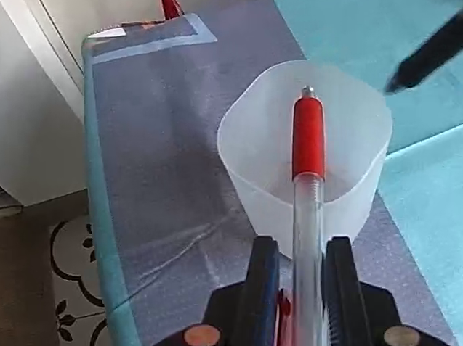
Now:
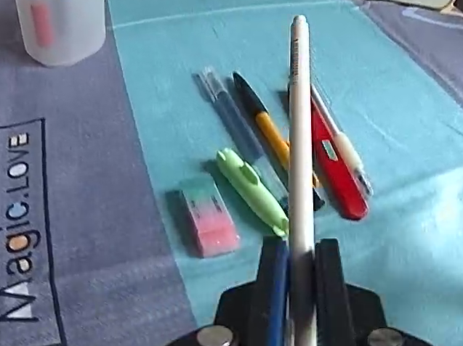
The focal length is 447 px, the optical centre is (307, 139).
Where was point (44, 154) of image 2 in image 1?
out of view
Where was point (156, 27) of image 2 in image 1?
[424, 159]
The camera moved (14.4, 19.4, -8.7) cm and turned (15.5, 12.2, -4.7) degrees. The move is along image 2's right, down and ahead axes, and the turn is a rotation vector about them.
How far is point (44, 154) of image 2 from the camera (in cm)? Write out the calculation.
Match in image 1: out of view, so can't triangulate
Depth by eye ≈ 24.1 cm
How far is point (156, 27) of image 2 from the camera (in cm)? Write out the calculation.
Match in image 1: (424, 159)
Lens distortion: too large to triangulate
Depth by eye ≈ 37.0 cm
